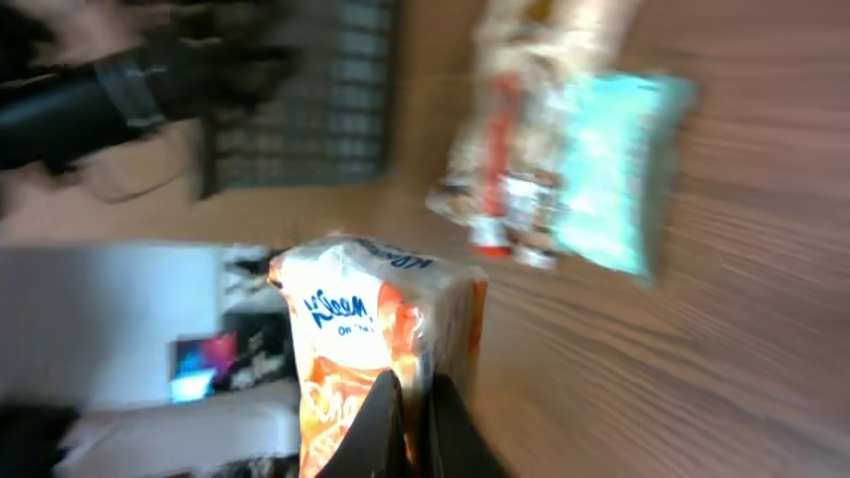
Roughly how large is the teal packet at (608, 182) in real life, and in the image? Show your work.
True size ≈ 12.1 cm
Edge pixels: (589, 261), (634, 76)
Apparent size = √((634 − 589)² + (261 − 76)²) = 190 px
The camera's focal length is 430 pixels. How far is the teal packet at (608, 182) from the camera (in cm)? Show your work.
Depth = focal length × true size ÷ apparent size = 430 × 12.1 ÷ 190 = 27.4 cm
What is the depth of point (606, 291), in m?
0.30
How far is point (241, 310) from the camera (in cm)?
361.3
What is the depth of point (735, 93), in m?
0.23
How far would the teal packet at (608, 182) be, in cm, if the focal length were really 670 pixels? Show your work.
Depth = focal length × true size ÷ apparent size = 670 × 12.1 ÷ 190 = 42.7 cm
